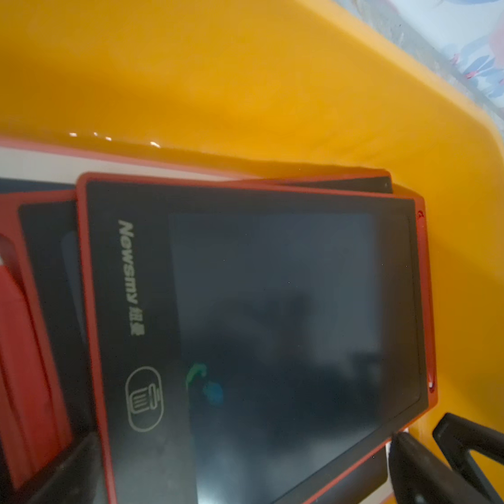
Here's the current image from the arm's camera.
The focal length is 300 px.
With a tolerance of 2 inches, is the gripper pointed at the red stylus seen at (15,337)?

No

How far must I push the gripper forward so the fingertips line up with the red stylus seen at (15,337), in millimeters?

Estimated 6 millimeters.

